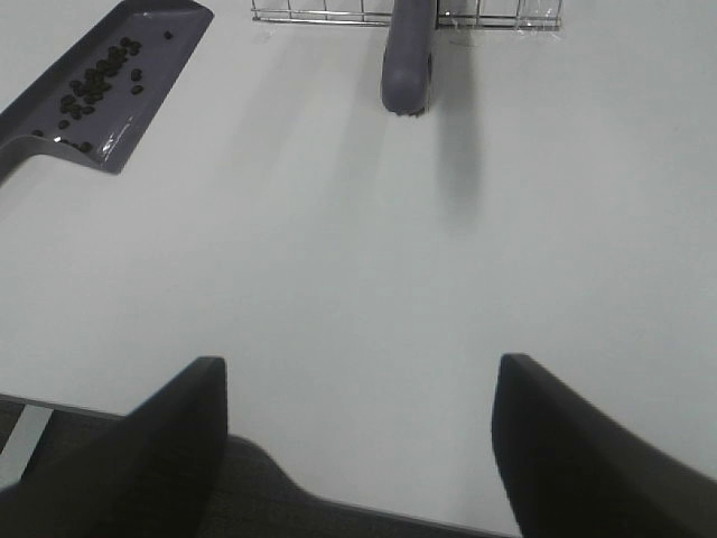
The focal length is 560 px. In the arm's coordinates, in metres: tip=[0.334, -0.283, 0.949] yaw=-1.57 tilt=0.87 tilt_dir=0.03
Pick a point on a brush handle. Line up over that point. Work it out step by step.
Brush handle: at (407, 61)
Where the gripper would land: (364, 499)
Offset right in the image ≈ 0.026 m
Offset up in the image ≈ 0.209 m
Image right, in the arm's axes = (cos(yaw), sin(yaw)) = (cos(-1.57), sin(-1.57)) = (0.001, -1.000)
Image up, in the arm's axes = (-sin(yaw), cos(yaw)) = (1.000, 0.001)
Move = offset right × image right + offset up × image up = 0.026 × (0.001, -1.000) + 0.209 × (1.000, 0.001) = (0.209, -0.026) m
Target = tip + move = (0.334, -0.283) + (0.209, -0.026) = (0.543, -0.309) m
Length of the move = √(0.209² + (-0.026)²) = 0.211 m
Already lined up (within 0.02 m)? 0.211 ≥ 0.02, so no
